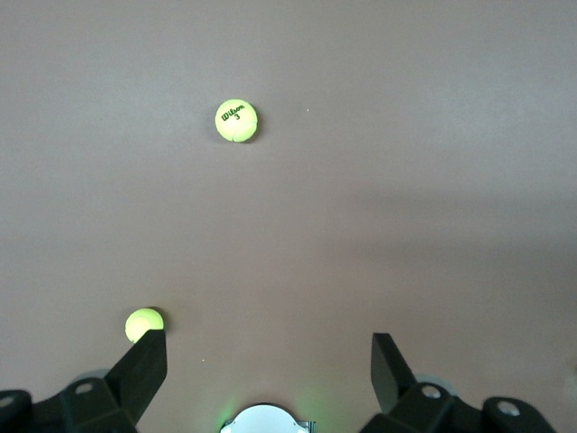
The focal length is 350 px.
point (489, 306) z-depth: 27 inches
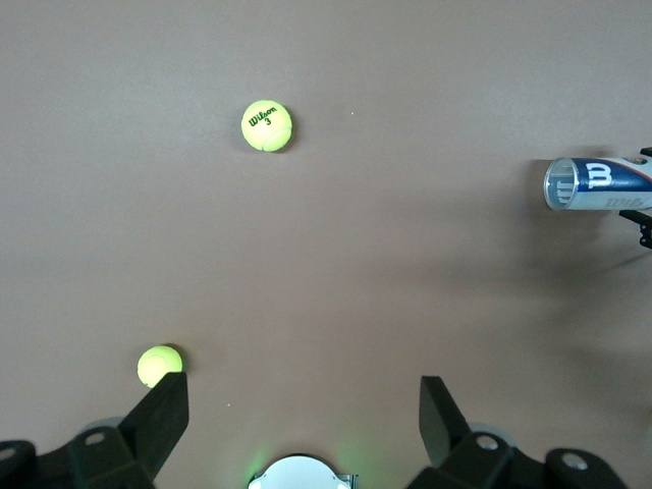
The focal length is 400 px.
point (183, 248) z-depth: 24 inches
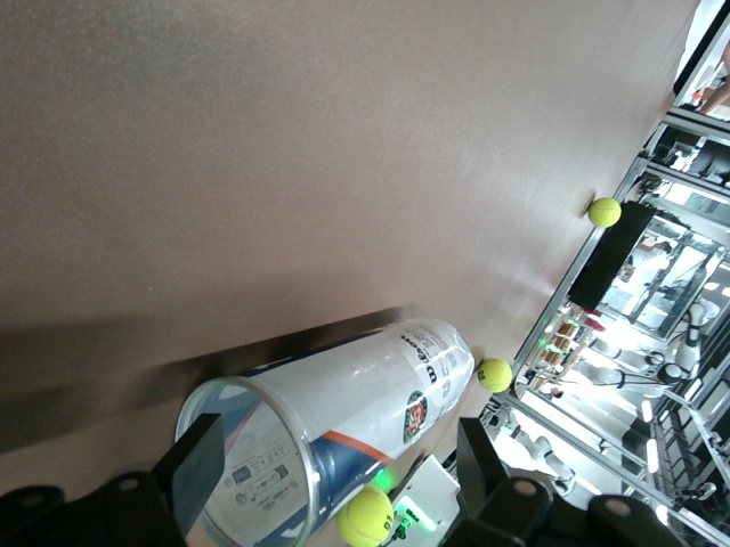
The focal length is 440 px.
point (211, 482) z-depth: 6 inches
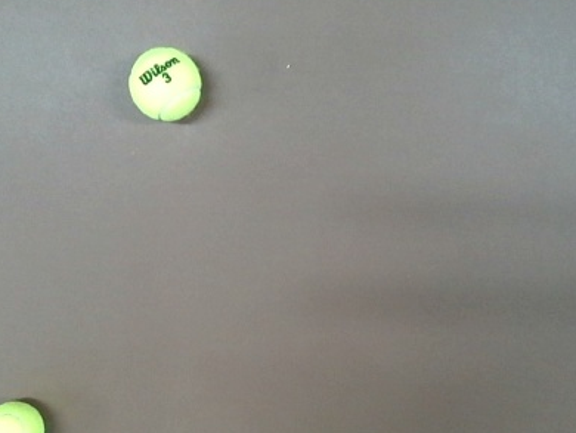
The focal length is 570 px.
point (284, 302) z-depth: 25 inches
